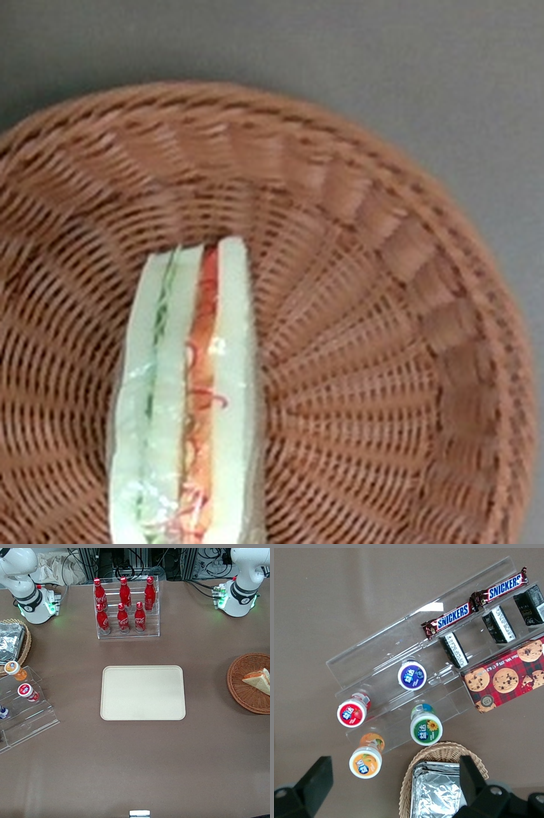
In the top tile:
**Who's farther from the camera here, the sandwich at pixel x=186, y=411 or the basket at pixel x=392, y=270?
[a] the basket
[b] the sandwich**
a

**Now find how far pixel x=90, y=242 is from the basket at pixel x=392, y=270.
[a] 13.9 cm
[b] 23.5 cm**
a

**Distance of the sandwich at pixel x=186, y=411 relative to pixel x=507, y=347?
[a] 44.5 cm
[b] 7.8 cm
[c] 24.9 cm
[d] 13.9 cm**
d

**Estimate how far from the lens pixel x=390, y=139 is.
[a] 20.6 cm
[b] 43.5 cm
[c] 91.6 cm**
b

**If I'm looking through this camera, how far away is pixel x=293, y=266?
[a] 63.7 cm
[b] 42.3 cm**
b

**Give me the range from the camera to pixel x=507, y=347.
[a] 57.9 cm
[b] 16.9 cm
[c] 38.4 cm
[d] 25.4 cm**
c

**What is the depth value of pixel x=139, y=151?
[a] 40.6 cm
[b] 13.4 cm
[c] 23.3 cm
[d] 70.8 cm**
a

**Taking depth into account, what's the distance between pixel x=268, y=510 and pixel x=139, y=151?
[a] 17.5 cm
[b] 35.7 cm**
a

